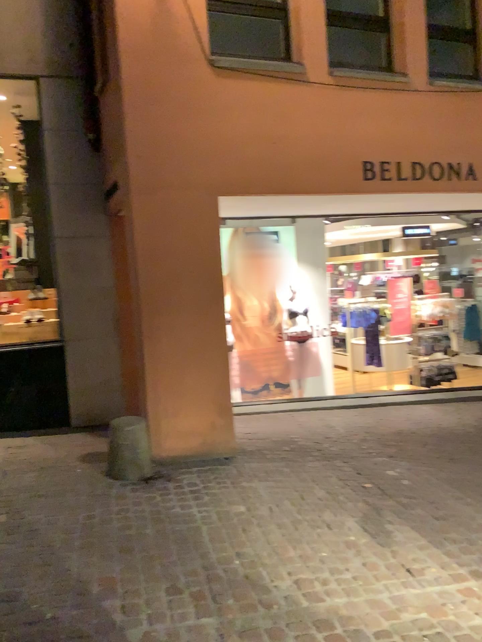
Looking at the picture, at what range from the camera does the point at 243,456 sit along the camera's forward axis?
448 cm

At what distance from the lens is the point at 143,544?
2.96 meters

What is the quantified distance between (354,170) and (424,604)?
3.57m

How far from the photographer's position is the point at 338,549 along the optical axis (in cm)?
297

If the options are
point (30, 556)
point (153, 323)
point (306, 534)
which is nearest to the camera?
point (30, 556)

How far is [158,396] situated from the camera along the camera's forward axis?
4281mm

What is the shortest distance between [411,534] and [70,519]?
81.0 inches

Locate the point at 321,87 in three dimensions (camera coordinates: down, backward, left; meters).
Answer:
(-2.00, -4.70, -0.72)

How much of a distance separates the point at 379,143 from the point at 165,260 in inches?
90.0

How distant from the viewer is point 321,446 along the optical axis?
4.78m

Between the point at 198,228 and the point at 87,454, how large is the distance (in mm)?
2080

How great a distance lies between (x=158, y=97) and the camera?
13.8 ft

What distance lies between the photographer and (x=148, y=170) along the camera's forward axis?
4.18m

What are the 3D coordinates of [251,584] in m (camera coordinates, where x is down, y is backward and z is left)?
(1.33, -2.62, -0.05)

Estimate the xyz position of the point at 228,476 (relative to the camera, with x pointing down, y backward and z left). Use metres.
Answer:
(1.23, -4.01, 0.09)

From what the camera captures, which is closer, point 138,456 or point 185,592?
point 185,592

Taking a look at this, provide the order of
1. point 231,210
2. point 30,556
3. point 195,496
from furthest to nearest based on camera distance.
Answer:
point 231,210 → point 195,496 → point 30,556

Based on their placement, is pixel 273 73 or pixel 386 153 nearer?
pixel 273 73

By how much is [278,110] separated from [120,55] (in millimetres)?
1365

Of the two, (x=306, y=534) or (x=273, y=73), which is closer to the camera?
(x=306, y=534)

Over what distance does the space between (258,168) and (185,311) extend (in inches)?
54.2

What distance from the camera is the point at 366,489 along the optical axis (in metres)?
3.83

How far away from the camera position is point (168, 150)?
423 cm
